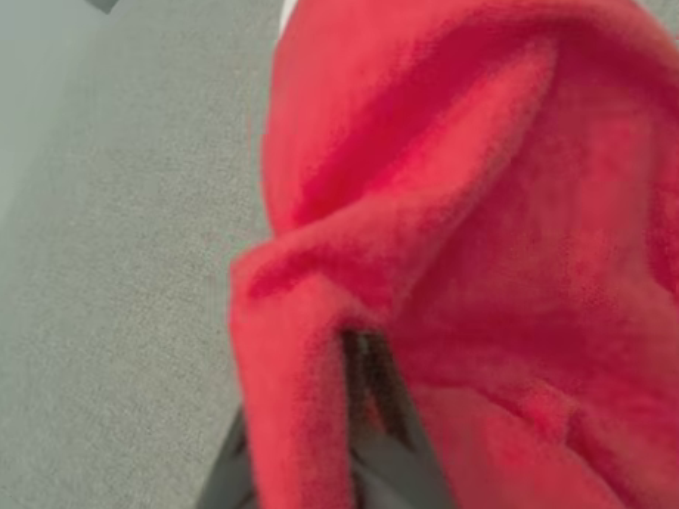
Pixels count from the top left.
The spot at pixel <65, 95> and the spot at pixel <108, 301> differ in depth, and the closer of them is the spot at pixel <108, 301>.
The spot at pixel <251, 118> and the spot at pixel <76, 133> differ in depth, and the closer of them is the spot at pixel <251, 118>.
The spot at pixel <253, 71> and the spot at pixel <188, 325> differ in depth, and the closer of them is the spot at pixel <188, 325>.
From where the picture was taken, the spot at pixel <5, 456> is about 36.6 centimetres away.
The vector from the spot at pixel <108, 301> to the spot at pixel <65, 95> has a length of 20.7 centimetres.
